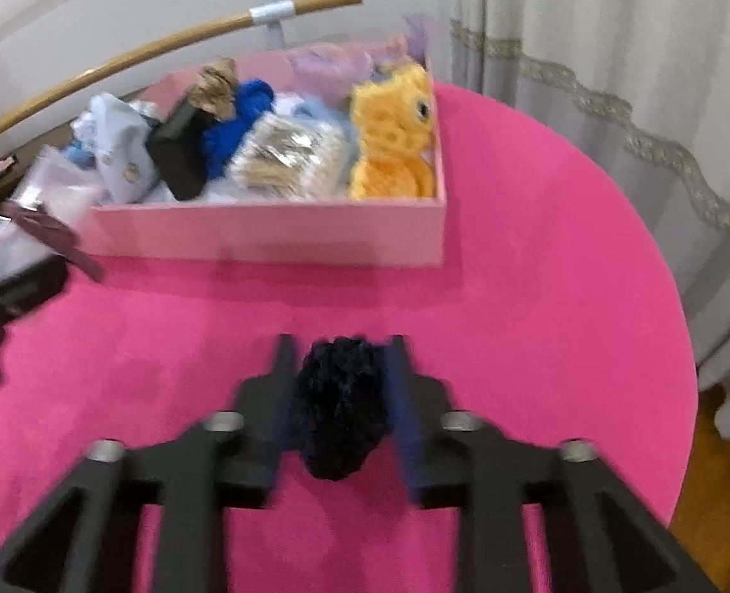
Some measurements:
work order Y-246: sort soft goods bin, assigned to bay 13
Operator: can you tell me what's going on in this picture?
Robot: a gripper's black jaws are around a dark, fuzzy-looking item over a pink table, with a pink box full of assorted soft items and small bags behind it.
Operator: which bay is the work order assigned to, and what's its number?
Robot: bay 13, work order Y-246
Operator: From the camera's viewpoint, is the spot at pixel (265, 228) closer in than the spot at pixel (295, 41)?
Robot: yes
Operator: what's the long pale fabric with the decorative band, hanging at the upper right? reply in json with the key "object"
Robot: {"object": "curtain"}
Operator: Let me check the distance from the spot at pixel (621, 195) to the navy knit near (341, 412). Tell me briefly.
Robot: Looks like 22.4 centimetres.
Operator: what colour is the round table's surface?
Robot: bright pink
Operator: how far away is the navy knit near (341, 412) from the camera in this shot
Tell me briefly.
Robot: About 11.2 centimetres from the camera.
